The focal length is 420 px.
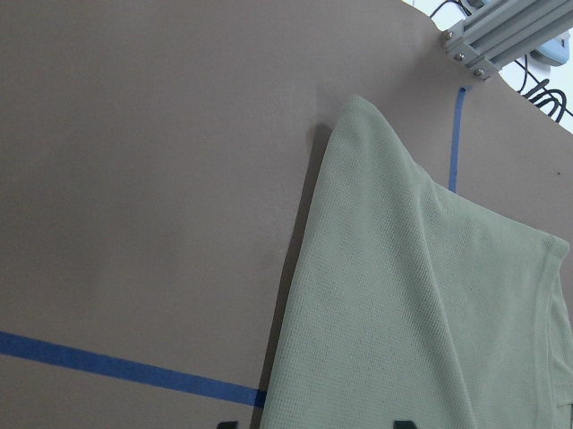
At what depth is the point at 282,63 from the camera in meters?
0.34

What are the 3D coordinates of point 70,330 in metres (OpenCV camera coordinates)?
(-0.115, 0.060, 0.220)

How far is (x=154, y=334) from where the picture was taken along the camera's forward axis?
241 millimetres

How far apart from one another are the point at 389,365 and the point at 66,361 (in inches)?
8.67

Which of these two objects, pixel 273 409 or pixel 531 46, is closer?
pixel 273 409

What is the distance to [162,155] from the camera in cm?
26.9

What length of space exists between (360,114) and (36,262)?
0.27m

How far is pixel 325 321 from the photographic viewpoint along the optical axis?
0.978ft

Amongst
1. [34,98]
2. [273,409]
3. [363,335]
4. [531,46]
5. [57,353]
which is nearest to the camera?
[57,353]

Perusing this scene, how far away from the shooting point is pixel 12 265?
214mm

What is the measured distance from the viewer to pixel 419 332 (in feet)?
1.11

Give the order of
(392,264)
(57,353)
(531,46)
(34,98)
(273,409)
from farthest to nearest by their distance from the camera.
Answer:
(531,46)
(392,264)
(273,409)
(34,98)
(57,353)

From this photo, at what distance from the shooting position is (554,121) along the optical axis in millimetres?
547

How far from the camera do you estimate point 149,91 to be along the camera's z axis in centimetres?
27.5

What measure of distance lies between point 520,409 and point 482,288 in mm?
113

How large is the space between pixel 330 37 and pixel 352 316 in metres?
0.24

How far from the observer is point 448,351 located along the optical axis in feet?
1.14

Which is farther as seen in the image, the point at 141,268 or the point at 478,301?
the point at 478,301

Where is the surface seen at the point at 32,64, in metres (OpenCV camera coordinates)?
(-0.149, -0.089, 0.243)

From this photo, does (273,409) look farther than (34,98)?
Yes

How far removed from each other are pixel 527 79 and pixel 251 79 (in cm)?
56.7

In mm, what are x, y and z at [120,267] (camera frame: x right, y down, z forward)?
(-96, 29, 240)

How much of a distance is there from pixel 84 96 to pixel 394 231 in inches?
9.93
